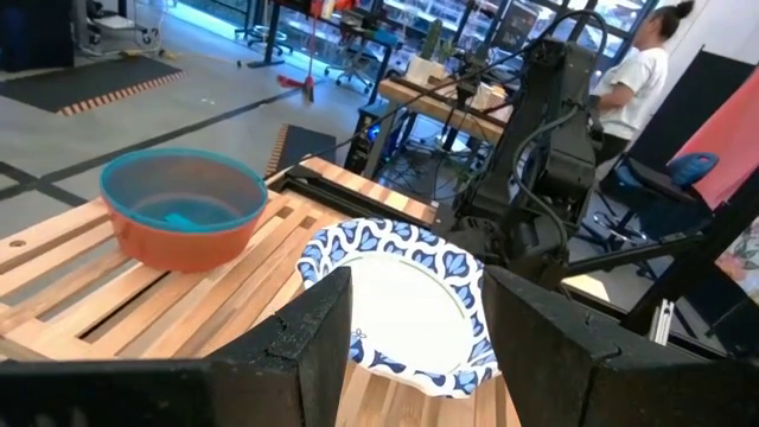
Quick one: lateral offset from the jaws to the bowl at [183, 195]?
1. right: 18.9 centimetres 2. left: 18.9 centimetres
2
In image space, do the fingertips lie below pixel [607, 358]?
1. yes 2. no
2
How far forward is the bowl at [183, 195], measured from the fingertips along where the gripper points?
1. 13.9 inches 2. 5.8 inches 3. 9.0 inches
3
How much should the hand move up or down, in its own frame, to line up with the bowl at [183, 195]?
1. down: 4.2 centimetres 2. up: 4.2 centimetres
1
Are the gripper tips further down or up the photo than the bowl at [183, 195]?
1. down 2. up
1
